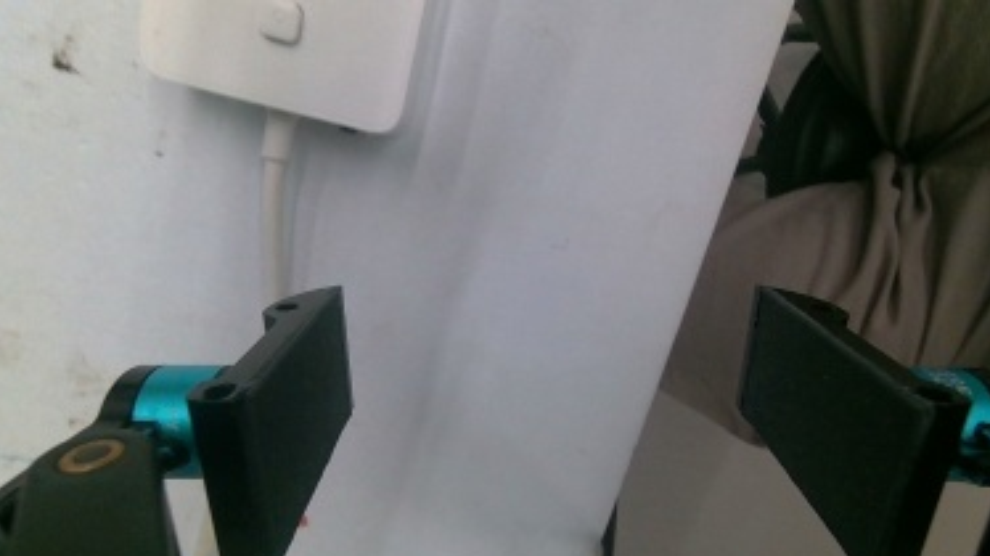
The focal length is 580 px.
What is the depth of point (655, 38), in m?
0.22
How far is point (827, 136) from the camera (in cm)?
47.4
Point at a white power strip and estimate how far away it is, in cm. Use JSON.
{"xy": [311, 59], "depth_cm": 18.4}
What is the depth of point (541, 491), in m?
0.27
